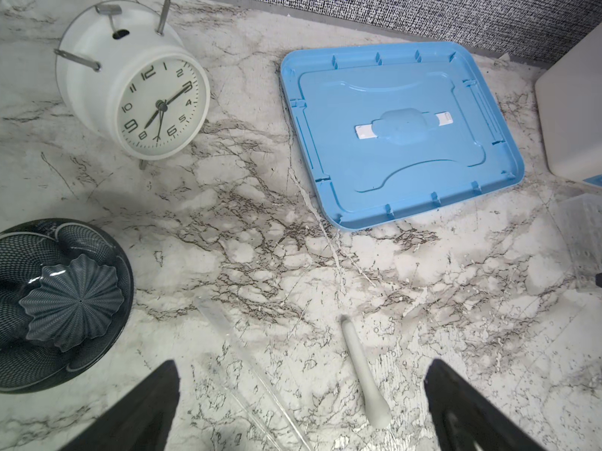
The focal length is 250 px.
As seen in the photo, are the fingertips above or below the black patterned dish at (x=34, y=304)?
Below.
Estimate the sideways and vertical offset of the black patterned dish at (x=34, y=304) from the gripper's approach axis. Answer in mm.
Left 219 mm / down 57 mm.
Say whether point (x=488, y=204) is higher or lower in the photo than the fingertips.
Higher.
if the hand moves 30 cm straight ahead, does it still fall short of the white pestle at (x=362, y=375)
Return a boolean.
False
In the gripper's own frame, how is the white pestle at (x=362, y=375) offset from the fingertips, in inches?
Right 2.6 in / down 6.1 in / forward 4.3 in.
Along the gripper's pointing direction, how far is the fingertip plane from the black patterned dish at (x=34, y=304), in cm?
10.3 cm.
